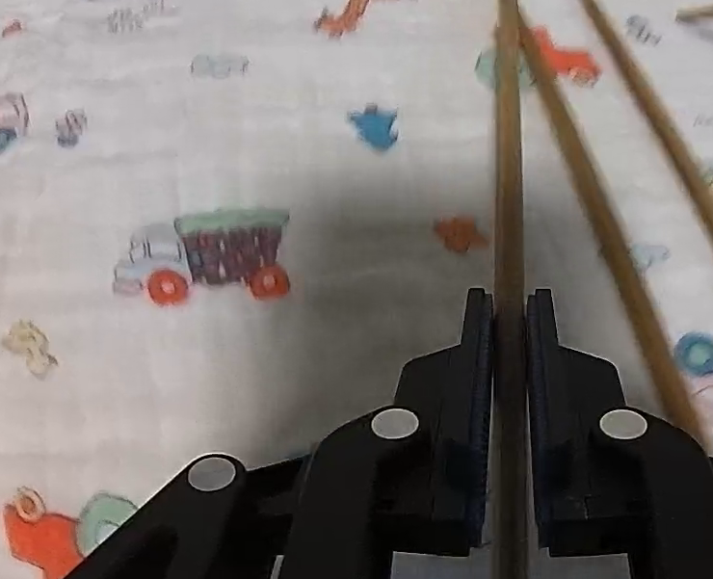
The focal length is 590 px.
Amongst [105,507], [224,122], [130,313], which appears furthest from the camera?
[224,122]

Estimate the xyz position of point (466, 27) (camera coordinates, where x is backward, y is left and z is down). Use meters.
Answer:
(-0.202, -0.039, -0.097)

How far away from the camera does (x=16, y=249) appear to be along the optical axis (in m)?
0.166

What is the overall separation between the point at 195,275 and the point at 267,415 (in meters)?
0.044

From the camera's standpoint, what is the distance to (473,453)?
0.081 meters

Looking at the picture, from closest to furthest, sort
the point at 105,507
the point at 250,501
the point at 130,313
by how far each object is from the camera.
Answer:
1. the point at 250,501
2. the point at 105,507
3. the point at 130,313

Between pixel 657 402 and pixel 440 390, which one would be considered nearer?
pixel 440 390

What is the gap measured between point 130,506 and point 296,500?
80 millimetres

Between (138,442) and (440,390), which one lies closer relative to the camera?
(440,390)

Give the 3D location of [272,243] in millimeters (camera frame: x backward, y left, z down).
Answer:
(-165, 24, -12)

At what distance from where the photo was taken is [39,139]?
0.185m

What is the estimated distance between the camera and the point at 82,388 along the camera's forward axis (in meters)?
0.147

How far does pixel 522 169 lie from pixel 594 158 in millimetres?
24

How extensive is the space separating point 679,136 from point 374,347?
12.4 centimetres

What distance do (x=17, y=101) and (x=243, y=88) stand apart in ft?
0.310

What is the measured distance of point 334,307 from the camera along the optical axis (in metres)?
0.155

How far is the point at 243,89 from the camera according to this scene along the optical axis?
0.627ft

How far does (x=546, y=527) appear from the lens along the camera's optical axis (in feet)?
0.233

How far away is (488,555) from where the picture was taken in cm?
12.6

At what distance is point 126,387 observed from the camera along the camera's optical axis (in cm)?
14.7

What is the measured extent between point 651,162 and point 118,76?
0.623ft

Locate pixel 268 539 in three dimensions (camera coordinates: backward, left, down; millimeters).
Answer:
(-80, 14, 36)

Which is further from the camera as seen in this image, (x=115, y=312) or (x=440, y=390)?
(x=115, y=312)
